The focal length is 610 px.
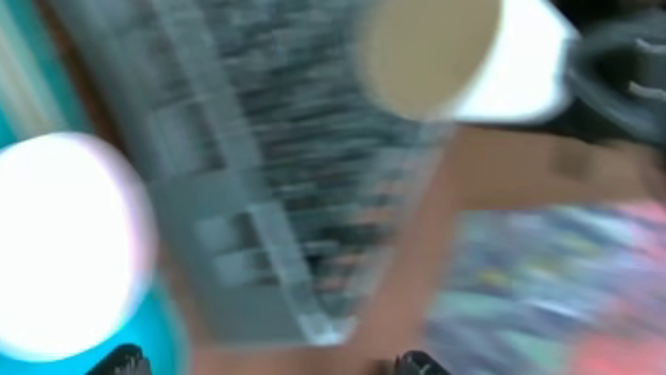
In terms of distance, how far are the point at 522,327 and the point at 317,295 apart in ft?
2.551

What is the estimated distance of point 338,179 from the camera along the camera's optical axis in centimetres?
65.9

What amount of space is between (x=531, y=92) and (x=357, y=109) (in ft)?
1.311

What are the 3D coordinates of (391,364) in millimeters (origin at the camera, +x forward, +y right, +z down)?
(784, 70, 221)

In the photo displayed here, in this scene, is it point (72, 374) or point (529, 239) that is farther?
point (529, 239)

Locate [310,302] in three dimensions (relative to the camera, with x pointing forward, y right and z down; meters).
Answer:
(0.447, -0.017, 0.083)

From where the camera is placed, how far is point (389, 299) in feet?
2.628

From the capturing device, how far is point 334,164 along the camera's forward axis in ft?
2.144

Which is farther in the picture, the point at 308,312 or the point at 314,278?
the point at 314,278

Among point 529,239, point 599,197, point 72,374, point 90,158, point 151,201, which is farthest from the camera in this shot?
point 529,239

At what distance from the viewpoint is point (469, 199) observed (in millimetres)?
1084

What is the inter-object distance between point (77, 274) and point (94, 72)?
0.139 metres

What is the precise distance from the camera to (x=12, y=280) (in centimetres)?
33.3

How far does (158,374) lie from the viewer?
0.434 m

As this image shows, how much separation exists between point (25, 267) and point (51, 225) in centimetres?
2.8

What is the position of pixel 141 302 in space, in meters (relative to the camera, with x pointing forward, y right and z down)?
(0.426, -0.136, 0.082)

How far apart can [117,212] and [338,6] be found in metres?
0.432

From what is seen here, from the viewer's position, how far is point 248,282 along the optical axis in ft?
1.472

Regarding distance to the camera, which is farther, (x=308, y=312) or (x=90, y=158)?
(x=308, y=312)

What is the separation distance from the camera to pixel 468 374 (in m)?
1.280

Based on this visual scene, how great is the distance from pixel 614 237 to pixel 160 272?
0.848m

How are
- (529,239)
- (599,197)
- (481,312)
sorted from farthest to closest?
1. (481,312)
2. (529,239)
3. (599,197)

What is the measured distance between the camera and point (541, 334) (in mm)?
1183
